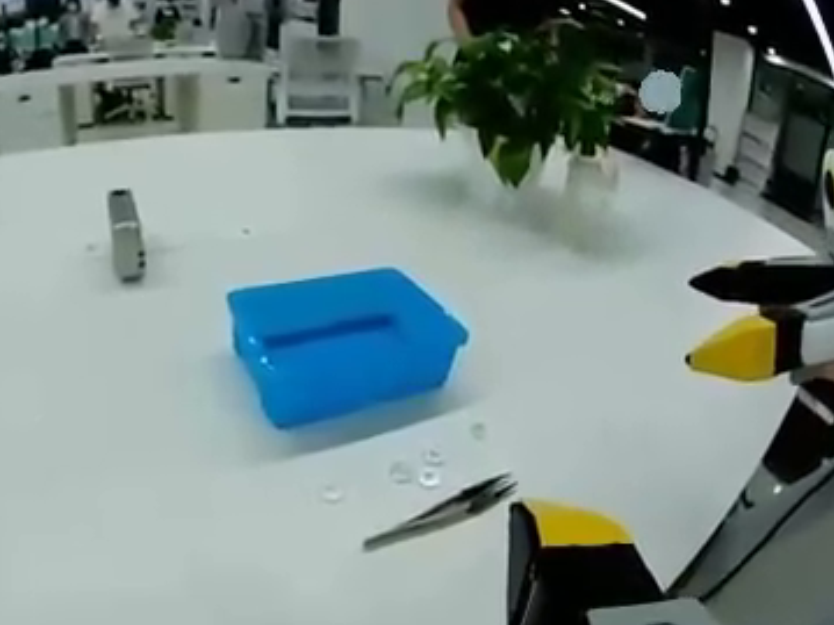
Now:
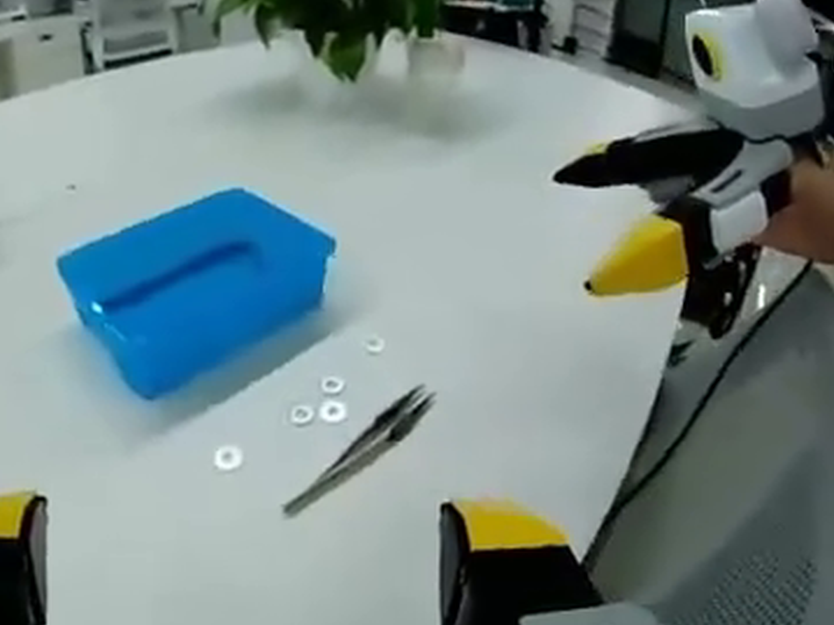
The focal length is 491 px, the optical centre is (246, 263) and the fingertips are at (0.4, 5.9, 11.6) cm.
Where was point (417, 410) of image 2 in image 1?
[499, 493]
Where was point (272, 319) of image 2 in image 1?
[399, 388]
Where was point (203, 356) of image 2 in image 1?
[333, 405]
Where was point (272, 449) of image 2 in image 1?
[371, 496]
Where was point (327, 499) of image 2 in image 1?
[405, 545]
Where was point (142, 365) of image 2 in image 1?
[281, 400]
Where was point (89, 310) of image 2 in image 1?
[245, 343]
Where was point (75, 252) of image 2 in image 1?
[245, 290]
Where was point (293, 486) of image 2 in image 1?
[378, 528]
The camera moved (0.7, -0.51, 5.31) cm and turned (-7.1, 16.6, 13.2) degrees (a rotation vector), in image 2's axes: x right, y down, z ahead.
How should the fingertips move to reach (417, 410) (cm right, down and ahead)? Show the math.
In image 1: (499, 493)
Lens distortion: too large to triangulate
Depth by eye ≈ 28.1 cm
Right of the camera ≈ 10.5 cm
Down from the camera ≈ 9.0 cm
From the fingertips = (right, down, depth) - fingertips = (10.5, 9.0, 28.1) - (0.4, 5.9, 11.6) = (10.1, 3.1, 16.5) cm
If I closed now, would that point be between the fingertips? no
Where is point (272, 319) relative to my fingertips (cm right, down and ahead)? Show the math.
In image 1: (399, 388)
Lens distortion: too large to triangulate
Depth by eye ≈ 33.5 cm
Right of the camera = (x - centre x) * depth / focal length = (272 - 246) * 33.5 / 491 = 1.8 cm
Down from the camera = (y - centre y) * depth / focal length = (319 - 263) * 33.5 / 491 = 3.8 cm
From the fingertips = (right, down, depth) - fingertips = (1.8, 3.8, 33.5) - (0.4, 5.9, 11.6) = (1.4, -2.1, 21.9) cm
If I closed now, would that point be between the fingertips? no
